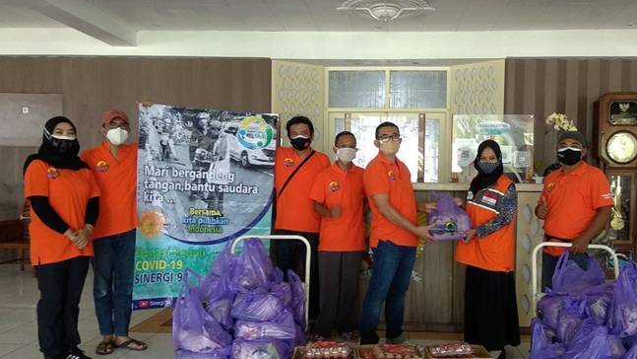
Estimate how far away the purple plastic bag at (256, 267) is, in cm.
326.0
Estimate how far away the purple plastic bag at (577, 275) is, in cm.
318.8
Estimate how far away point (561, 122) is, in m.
5.52
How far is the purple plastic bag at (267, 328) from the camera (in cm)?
302.0
